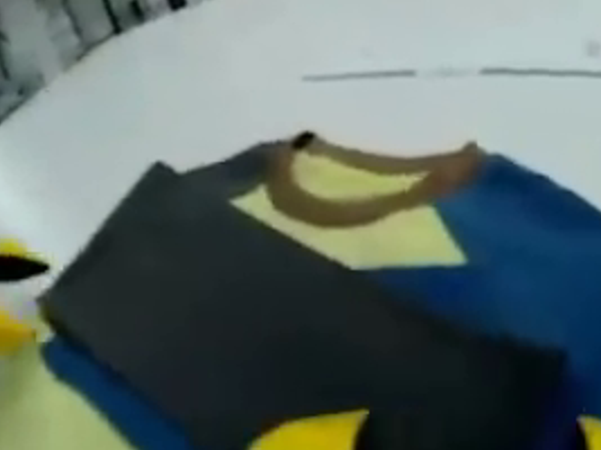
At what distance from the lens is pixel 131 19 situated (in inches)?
204.07

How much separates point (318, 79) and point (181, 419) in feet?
1.030

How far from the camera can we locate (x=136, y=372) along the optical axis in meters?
0.205

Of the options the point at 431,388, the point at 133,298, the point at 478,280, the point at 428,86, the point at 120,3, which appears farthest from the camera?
the point at 120,3

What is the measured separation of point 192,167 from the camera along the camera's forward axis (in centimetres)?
37.4

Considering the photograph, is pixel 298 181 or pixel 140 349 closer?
pixel 140 349

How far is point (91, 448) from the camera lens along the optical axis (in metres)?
0.187

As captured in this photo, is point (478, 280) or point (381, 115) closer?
point (478, 280)

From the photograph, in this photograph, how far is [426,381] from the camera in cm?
14.6

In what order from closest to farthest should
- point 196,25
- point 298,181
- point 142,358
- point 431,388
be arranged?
point 431,388
point 142,358
point 298,181
point 196,25

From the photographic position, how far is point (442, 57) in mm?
351

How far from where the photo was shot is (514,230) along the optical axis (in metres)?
0.182

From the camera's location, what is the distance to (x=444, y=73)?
0.329 meters

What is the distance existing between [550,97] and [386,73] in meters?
0.147

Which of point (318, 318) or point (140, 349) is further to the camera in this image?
point (140, 349)

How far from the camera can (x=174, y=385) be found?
0.191 m

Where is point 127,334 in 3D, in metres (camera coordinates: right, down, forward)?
(-0.091, 0.054, 0.227)

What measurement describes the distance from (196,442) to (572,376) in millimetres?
136

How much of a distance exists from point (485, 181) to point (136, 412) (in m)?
0.195

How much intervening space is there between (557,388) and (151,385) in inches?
6.39

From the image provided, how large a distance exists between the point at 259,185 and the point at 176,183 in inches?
2.78

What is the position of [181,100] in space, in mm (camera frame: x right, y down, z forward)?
(-146, -139, 531)

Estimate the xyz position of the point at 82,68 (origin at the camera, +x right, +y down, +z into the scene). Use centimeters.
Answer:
(-73.2, -46.1, 134.6)
